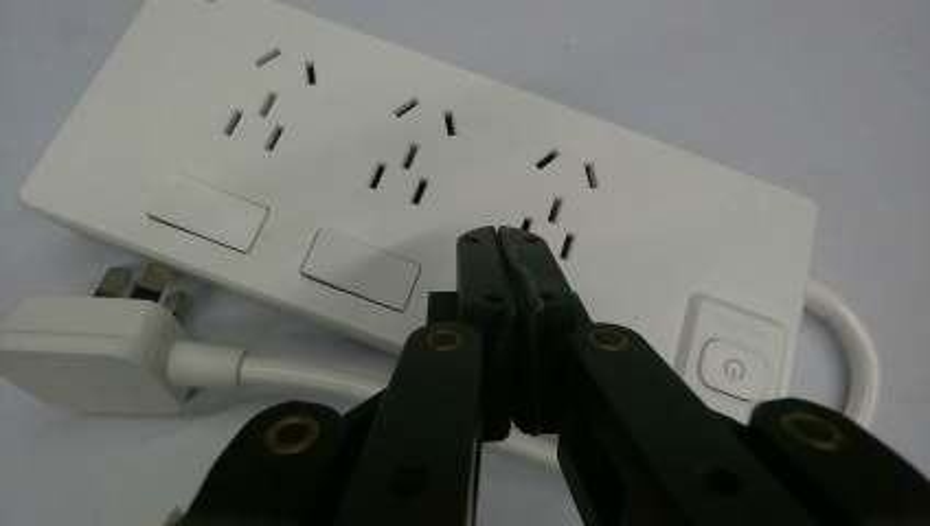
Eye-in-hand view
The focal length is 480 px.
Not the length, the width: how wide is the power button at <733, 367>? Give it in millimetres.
13 millimetres.

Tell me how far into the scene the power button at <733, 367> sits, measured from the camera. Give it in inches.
4.9 inches.

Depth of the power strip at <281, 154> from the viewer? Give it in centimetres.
13.0 centimetres.

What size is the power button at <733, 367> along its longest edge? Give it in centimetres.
1.8 centimetres.

